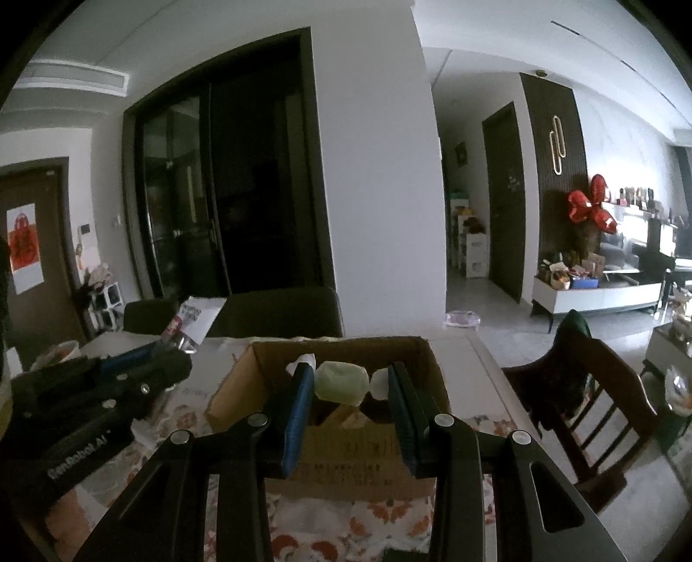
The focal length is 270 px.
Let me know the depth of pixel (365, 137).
About 1.15 metres
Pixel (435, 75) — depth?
About 1.87 metres
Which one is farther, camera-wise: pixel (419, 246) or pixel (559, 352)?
Pixel (419, 246)
